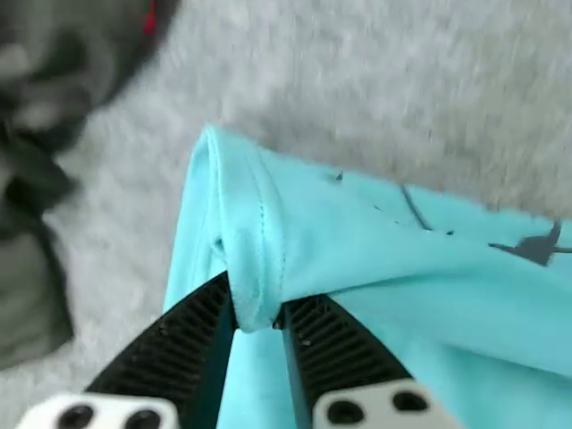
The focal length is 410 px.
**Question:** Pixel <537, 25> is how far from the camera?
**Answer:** 0.187 m, roughly.

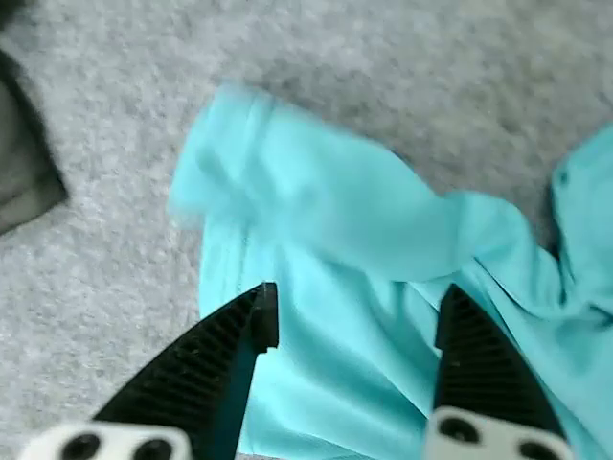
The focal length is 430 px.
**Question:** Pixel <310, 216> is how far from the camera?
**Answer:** 0.176 m, roughly.

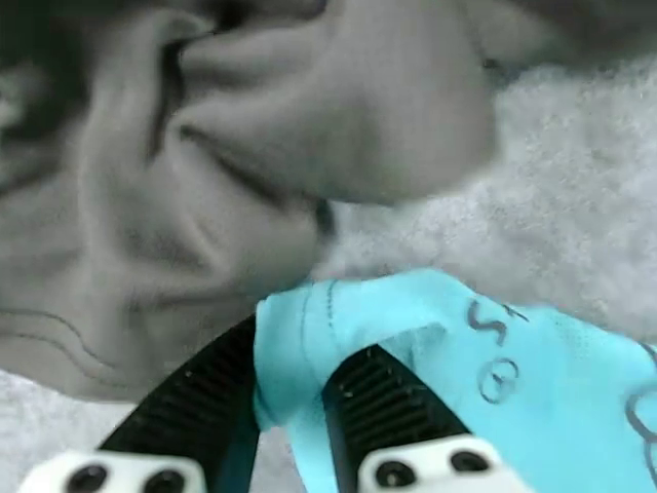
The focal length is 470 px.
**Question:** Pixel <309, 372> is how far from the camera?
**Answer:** 0.104 m, roughly.

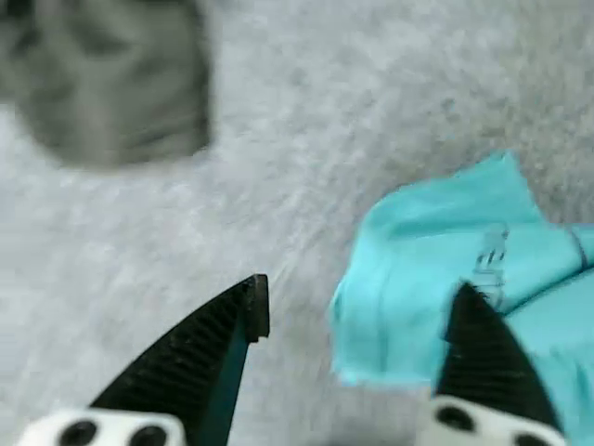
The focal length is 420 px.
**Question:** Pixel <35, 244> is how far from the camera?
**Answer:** 0.232 m, roughly.

